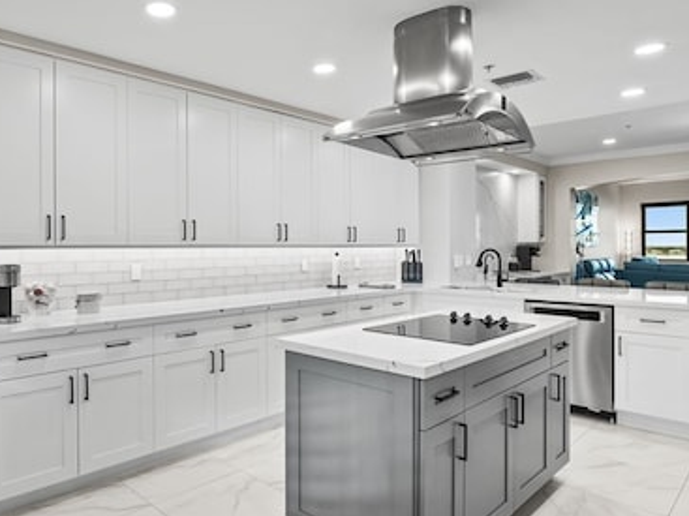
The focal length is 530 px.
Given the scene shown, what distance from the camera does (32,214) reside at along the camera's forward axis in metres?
2.72

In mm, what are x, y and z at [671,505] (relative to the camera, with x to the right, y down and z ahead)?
(1615, 1259, 3121)

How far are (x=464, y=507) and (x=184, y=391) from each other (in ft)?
5.69

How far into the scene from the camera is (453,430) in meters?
2.14

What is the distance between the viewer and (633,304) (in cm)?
429

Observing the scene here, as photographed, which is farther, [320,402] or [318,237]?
[318,237]

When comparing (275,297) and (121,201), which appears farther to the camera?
(275,297)

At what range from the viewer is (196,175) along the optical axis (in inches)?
144

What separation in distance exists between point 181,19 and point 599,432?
3941 millimetres

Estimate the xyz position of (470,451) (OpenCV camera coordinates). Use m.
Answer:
(0.47, 0.76, 2.26)

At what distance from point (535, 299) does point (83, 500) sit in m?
3.63

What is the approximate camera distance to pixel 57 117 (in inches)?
112

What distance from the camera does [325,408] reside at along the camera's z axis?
223 cm

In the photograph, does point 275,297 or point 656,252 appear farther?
point 656,252

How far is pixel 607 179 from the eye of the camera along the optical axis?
848cm

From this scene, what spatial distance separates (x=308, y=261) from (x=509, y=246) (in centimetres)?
429

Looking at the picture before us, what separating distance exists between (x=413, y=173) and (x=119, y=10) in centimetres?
387

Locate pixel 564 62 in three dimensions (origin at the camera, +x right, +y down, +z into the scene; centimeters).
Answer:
(139, -129, 378)

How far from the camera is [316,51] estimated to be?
10.7 ft

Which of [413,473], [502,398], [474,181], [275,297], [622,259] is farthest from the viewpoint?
[622,259]

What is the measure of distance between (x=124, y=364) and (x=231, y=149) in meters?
1.86

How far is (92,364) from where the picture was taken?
2.67 m

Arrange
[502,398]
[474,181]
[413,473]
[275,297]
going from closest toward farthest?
[413,473] → [502,398] → [275,297] → [474,181]
